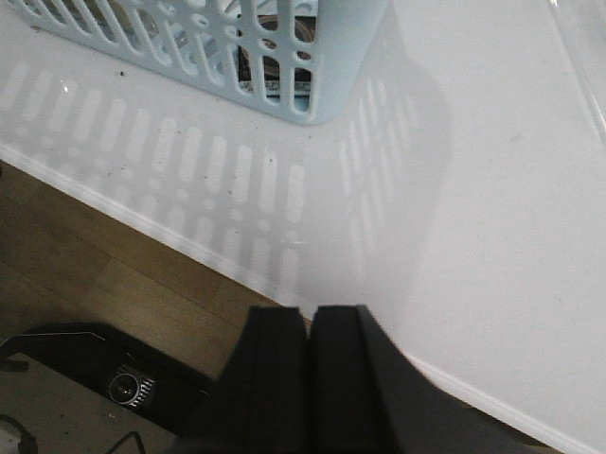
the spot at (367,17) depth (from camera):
220 mm.
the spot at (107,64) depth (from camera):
342 mm.
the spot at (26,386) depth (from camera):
907 mm.
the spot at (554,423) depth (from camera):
282 mm.
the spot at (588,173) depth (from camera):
337 mm.
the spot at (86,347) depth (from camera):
968 mm.
